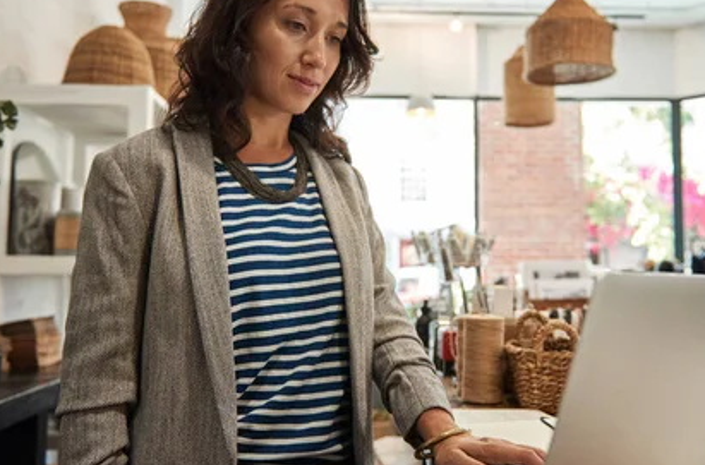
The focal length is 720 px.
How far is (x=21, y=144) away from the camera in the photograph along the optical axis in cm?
233

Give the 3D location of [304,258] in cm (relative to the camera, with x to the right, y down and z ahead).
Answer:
(-7, 4, 109)

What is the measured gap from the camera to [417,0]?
6.41 meters

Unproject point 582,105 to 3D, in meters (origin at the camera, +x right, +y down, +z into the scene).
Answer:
(2.27, -1.25, 6.90)

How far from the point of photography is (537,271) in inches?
134

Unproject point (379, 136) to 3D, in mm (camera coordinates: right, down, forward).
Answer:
(270, -930, 6926)

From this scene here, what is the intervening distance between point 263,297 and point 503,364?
759 millimetres

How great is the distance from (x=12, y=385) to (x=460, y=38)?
235 inches

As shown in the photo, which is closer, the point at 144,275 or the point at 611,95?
the point at 144,275

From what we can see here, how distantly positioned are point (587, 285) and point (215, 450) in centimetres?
256

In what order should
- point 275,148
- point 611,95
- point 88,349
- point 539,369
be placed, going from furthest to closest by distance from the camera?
1. point 611,95
2. point 539,369
3. point 275,148
4. point 88,349

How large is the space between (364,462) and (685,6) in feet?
21.1

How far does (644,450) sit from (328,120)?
89cm

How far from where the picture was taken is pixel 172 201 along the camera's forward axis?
3.37ft

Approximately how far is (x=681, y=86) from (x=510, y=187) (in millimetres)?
1990

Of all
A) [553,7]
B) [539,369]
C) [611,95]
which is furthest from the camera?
[611,95]

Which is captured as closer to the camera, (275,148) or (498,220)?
(275,148)

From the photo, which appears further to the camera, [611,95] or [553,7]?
[611,95]

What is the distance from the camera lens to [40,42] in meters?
2.51

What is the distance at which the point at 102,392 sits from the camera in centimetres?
97

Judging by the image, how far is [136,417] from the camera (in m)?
1.01

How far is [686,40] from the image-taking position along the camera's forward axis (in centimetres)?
680

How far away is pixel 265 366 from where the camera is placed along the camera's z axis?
103 cm
